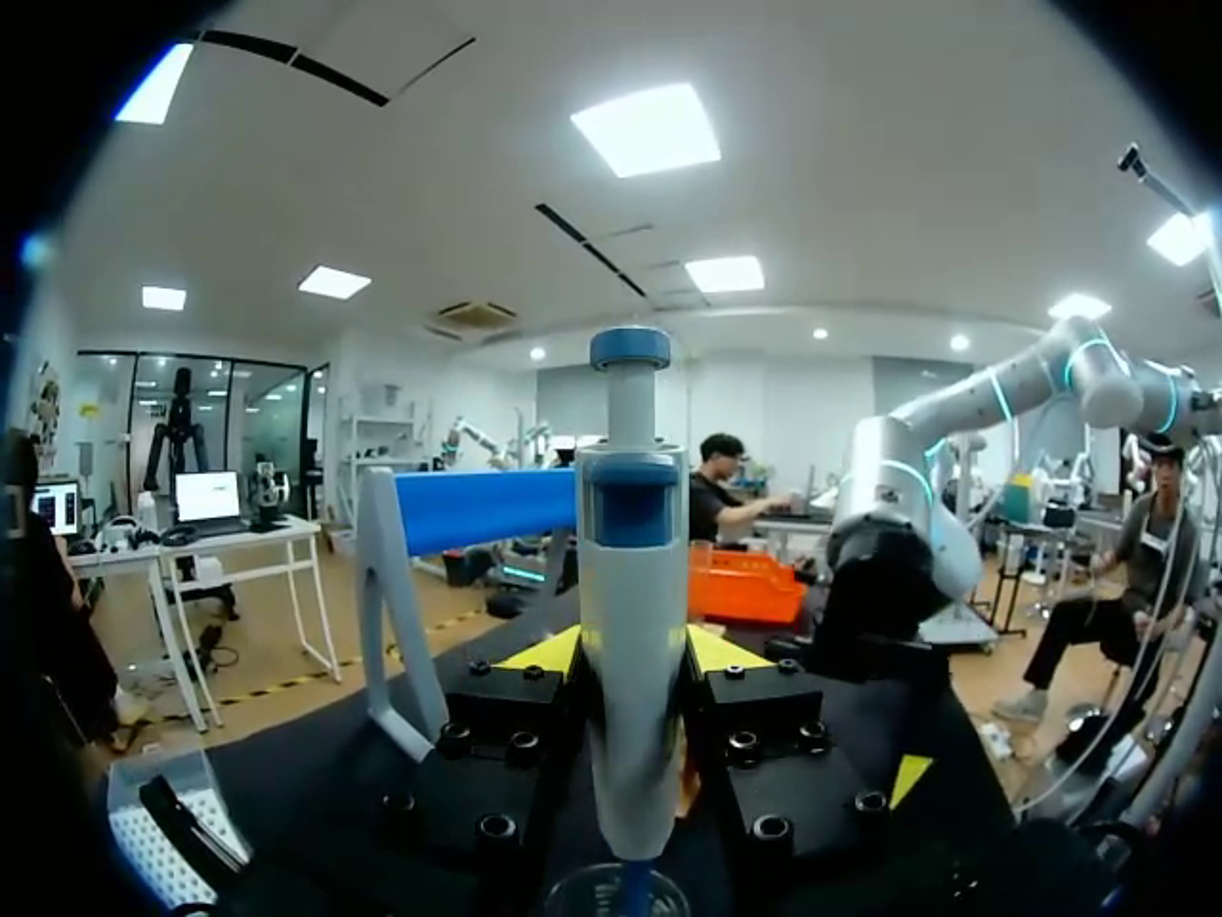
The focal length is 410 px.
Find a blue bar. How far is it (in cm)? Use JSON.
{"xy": [447, 507], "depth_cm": 32.1}
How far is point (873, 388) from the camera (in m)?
4.724
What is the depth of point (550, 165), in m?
1.708
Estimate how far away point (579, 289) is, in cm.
350.6
